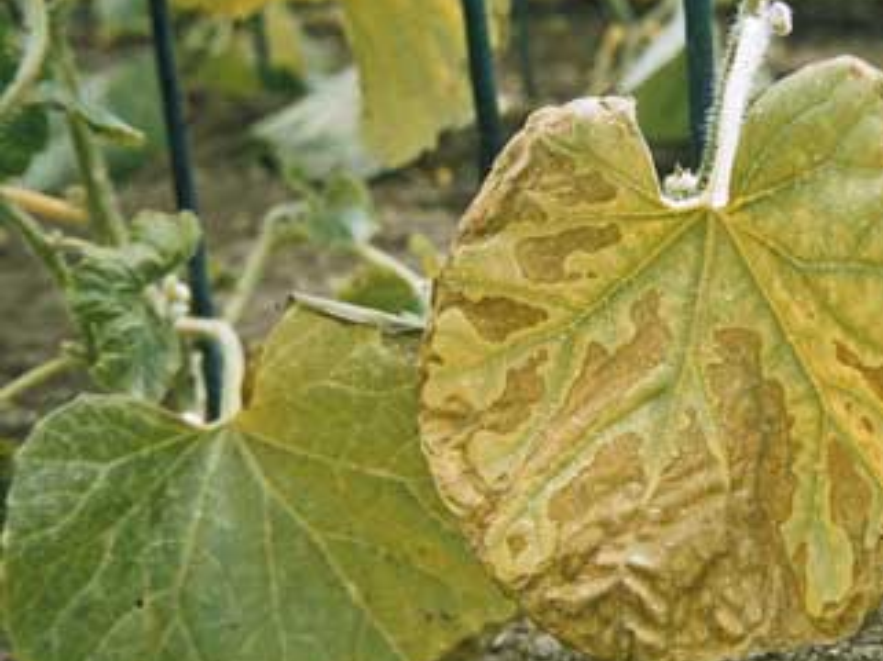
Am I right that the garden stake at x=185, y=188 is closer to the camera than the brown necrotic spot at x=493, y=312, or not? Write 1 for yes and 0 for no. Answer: 0
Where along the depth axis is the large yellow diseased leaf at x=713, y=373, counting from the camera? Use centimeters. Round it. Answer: 75 cm.
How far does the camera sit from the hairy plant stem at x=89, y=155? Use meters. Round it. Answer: 0.93 m from the camera.
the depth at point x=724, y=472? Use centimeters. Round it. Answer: 75 cm or so.
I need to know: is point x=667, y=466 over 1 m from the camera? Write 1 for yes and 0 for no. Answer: 0
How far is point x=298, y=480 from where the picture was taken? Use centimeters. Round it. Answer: Estimated at 85 cm.
